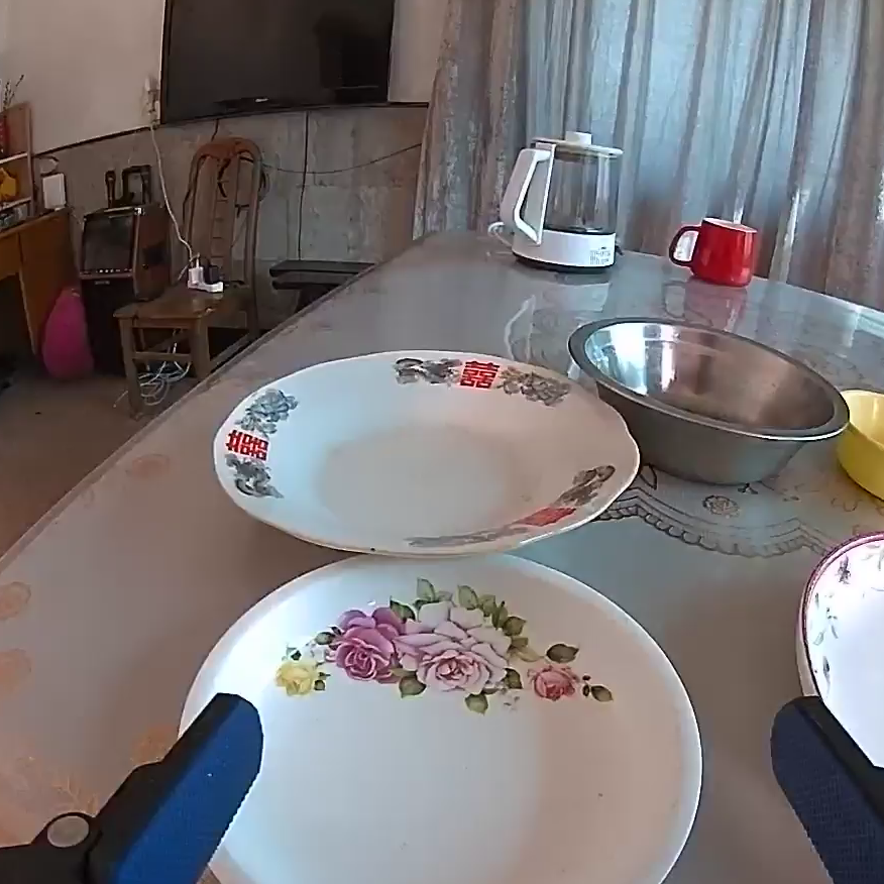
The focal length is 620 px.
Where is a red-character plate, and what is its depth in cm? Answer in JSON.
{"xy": [424, 448], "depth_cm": 32.8}
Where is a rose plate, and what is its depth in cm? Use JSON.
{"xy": [443, 770], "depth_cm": 18.0}
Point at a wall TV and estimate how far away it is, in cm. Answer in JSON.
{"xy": [284, 30], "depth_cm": 156.2}
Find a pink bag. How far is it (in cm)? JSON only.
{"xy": [66, 331], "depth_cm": 200.3}
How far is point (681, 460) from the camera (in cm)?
32.3
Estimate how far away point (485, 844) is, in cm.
16.0
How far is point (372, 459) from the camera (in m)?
0.315
